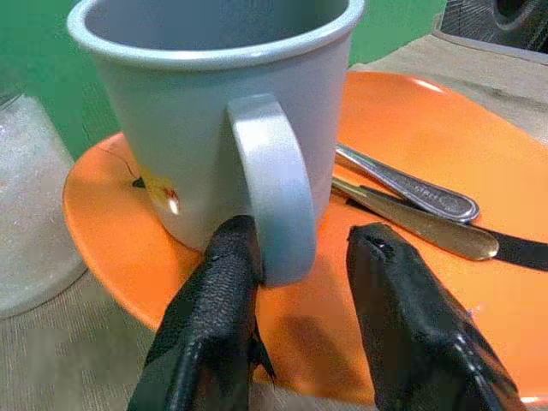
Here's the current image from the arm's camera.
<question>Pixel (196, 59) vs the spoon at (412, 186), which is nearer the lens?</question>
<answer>pixel (196, 59)</answer>
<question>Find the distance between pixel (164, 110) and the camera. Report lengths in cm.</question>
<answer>8.5</answer>
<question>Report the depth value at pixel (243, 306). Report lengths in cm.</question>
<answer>6.7</answer>
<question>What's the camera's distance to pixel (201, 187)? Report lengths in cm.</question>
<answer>10.1</answer>
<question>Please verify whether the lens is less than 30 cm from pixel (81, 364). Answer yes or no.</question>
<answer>Yes</answer>
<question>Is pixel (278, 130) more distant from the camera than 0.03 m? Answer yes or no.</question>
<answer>Yes</answer>
